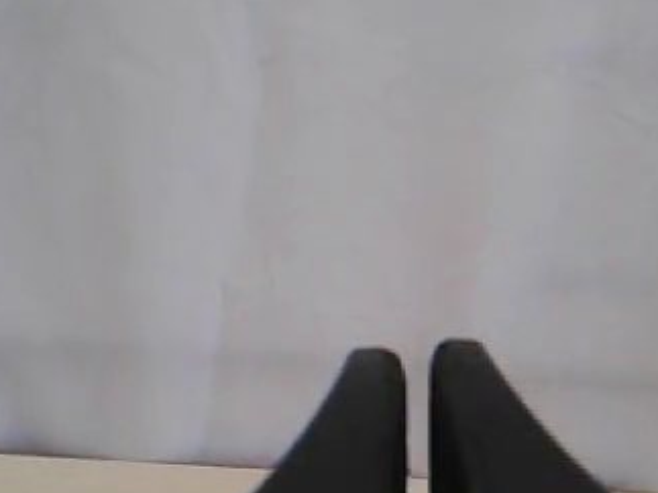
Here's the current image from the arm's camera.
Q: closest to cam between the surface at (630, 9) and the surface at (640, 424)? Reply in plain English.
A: The surface at (630, 9) is closer to the camera.
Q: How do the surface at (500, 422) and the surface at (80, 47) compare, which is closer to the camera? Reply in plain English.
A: The nearer one is the surface at (500, 422).
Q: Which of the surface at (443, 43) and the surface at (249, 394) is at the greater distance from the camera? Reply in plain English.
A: It would be the surface at (249, 394).
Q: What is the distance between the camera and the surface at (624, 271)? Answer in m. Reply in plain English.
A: 0.879 m, roughly.
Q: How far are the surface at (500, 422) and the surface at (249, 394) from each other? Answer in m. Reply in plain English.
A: I'd say 0.861 m.
